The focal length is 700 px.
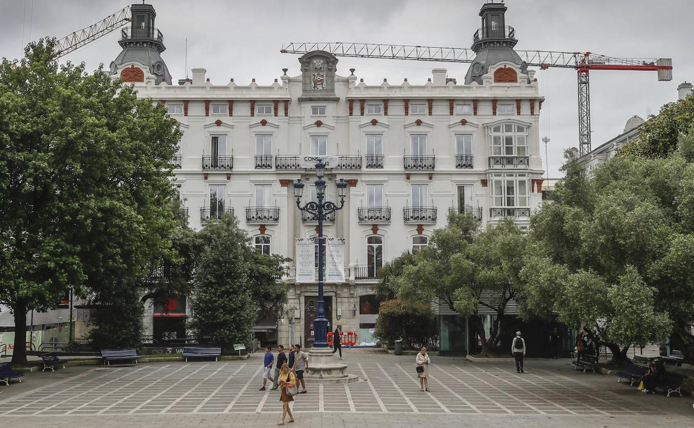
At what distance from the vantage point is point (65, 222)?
88.8ft

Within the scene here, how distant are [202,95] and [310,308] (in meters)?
17.0

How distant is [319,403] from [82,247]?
40.3 feet

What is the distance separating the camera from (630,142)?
35.4 meters

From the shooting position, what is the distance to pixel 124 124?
1162 inches

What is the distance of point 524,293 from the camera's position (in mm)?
29281

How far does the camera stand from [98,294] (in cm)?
3478

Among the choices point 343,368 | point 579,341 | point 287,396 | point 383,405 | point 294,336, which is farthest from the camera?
point 294,336

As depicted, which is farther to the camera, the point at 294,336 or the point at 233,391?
the point at 294,336

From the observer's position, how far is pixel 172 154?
111 feet

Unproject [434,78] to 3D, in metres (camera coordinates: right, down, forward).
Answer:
(6.39, -9.99, 51.31)

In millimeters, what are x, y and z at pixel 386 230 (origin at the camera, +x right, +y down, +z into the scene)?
(2816, 1201, 49469)

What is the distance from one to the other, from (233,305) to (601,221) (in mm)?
21336

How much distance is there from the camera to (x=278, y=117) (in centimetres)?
5025

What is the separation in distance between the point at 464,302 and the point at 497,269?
221 cm

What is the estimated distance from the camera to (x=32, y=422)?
17.7 m

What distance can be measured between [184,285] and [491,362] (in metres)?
17.6

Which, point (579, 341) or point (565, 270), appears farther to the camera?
point (579, 341)

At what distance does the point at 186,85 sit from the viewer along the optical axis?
5025 cm

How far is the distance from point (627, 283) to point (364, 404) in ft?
27.0

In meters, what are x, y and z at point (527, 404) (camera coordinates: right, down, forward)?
(5.38, 5.68, 20.84)

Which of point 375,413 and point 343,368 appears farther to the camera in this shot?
point 343,368

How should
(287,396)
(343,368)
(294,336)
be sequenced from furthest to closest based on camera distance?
1. (294,336)
2. (343,368)
3. (287,396)
